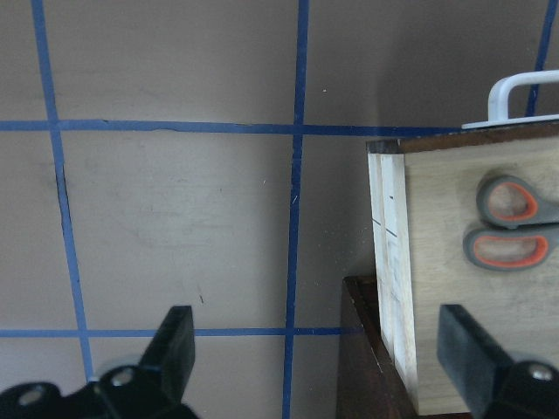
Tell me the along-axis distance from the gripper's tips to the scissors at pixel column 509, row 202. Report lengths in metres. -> 0.183
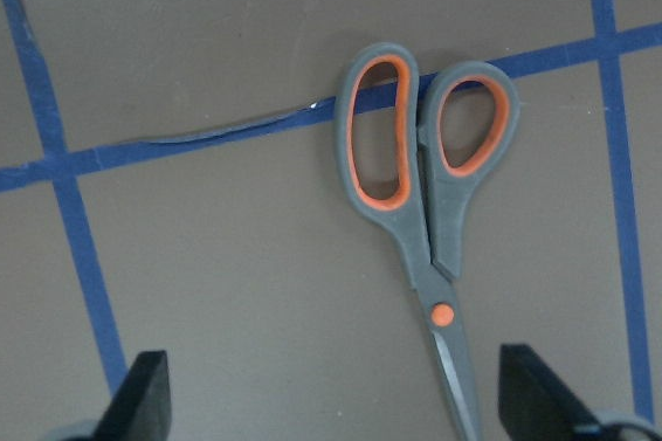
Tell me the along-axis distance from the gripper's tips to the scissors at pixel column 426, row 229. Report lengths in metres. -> 0.081
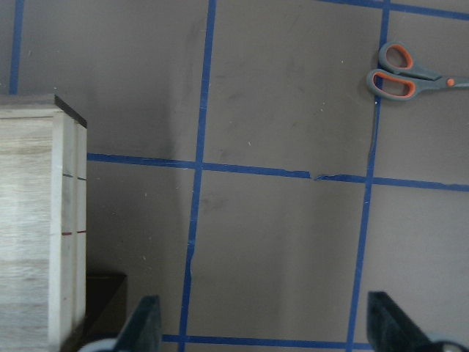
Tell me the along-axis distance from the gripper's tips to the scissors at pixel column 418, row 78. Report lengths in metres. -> 0.333
